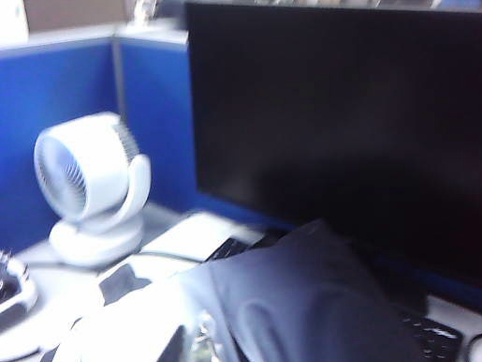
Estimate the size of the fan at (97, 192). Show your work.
Physical size ≈ 31.3 cm
Edge pixels: (82, 117), (111, 261)
Size in the image = √((111 - 82)² + (261 - 117)²) = 147 px
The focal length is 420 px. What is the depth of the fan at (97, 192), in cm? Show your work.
Distance = focal length × physical size / size in the image = 420 × 31.3 / 147 = 89.4 cm
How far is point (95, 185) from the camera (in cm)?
84.3
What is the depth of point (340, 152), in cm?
63.3
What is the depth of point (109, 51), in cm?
103.9
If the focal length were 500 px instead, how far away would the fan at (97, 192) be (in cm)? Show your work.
Distance = focal length × physical size / size in the image = 500 × 31.3 / 147 = 106.5 cm
